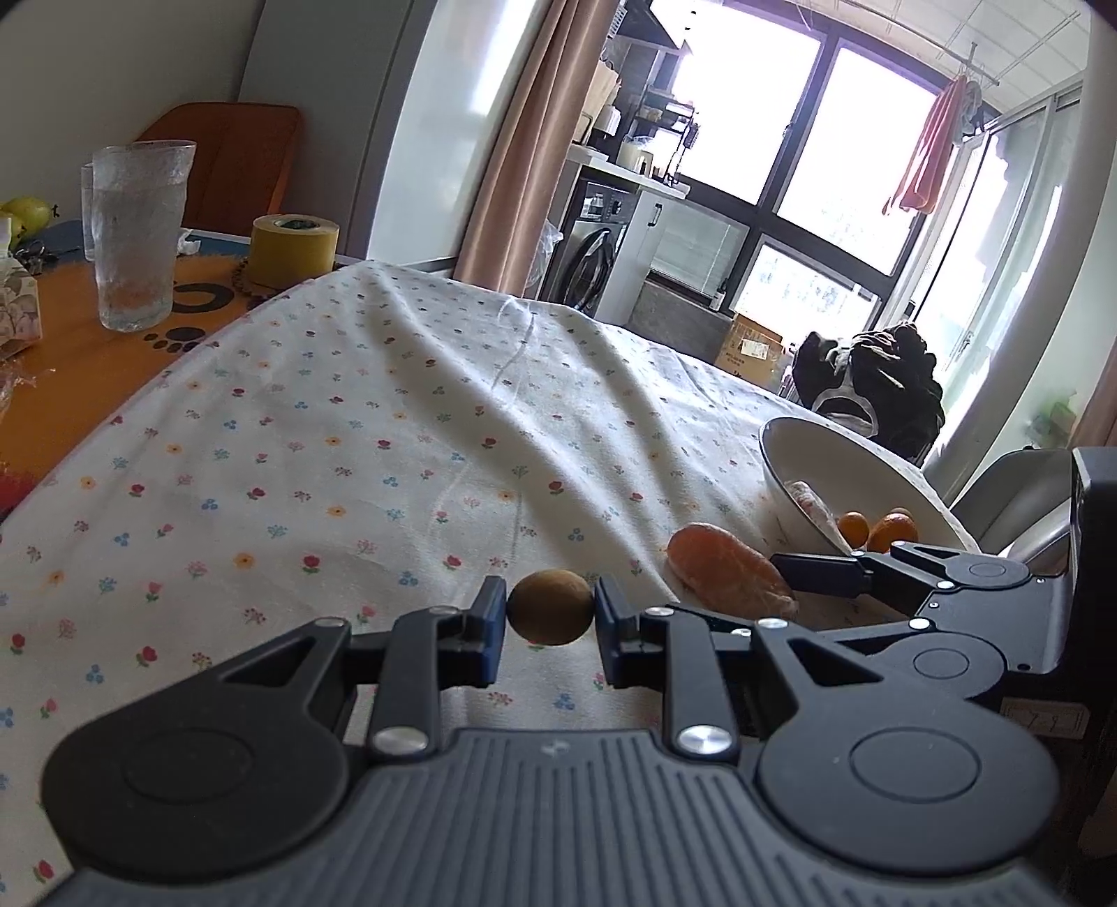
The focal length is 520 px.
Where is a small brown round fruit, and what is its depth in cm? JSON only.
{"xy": [549, 603], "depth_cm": 13.3}
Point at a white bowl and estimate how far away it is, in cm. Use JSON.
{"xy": [816, 455], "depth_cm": 34.4}
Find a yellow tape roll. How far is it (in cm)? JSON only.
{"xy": [292, 250], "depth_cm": 36.2}
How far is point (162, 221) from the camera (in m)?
0.238
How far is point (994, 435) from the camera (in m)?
0.986
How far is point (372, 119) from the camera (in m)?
0.729
